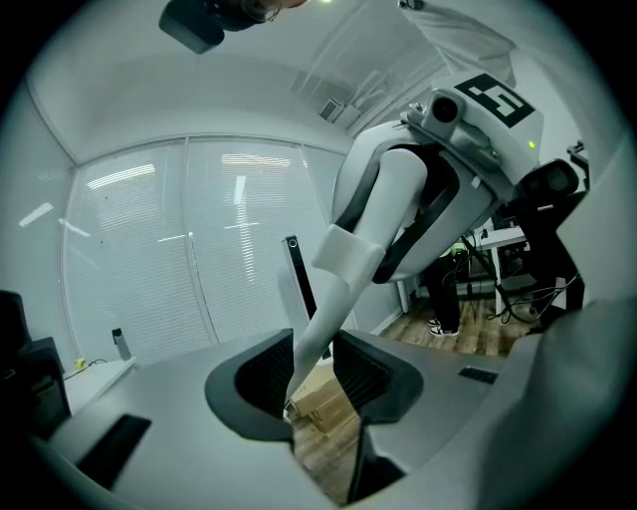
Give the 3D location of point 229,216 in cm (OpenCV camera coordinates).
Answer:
(-64.2, -29.2, 101.0)

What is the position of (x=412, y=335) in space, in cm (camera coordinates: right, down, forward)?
(102.5, 84.2, 131.5)

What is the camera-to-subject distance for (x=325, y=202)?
153.6cm

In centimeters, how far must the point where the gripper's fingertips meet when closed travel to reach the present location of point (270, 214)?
120.8

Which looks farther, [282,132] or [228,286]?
[282,132]

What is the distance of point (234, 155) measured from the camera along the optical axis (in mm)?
1094

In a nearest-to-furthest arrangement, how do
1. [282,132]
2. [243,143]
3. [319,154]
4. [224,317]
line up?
[224,317] < [243,143] < [282,132] < [319,154]

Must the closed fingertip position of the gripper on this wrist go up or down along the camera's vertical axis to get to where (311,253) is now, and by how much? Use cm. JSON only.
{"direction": "up", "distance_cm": 7.3}

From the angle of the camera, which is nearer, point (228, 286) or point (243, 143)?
point (228, 286)

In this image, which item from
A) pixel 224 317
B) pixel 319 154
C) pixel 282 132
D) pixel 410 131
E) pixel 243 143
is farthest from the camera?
pixel 319 154

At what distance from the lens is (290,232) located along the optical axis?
1.25 metres

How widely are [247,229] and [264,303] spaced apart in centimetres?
56.5

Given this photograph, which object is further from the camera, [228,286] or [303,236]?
[303,236]

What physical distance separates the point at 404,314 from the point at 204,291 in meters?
2.25

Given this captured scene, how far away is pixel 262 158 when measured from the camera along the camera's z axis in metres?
1.24

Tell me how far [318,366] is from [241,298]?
0.68m

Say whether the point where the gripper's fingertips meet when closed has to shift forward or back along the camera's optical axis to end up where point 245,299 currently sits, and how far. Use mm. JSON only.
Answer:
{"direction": "forward", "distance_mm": 862}

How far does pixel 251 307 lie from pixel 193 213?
79.0 centimetres

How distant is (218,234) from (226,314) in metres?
0.56

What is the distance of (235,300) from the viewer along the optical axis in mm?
934

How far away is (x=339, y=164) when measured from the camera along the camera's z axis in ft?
5.98

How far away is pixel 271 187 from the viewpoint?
1.24 meters

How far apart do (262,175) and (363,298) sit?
5.233 ft

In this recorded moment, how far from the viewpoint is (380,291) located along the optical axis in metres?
1.74

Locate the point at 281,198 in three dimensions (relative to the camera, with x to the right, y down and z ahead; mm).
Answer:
(-306, -509, 1268)

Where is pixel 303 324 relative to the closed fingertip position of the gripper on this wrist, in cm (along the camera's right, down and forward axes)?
(-11.0, 50.6, 104.6)

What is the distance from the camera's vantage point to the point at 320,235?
4.648 feet
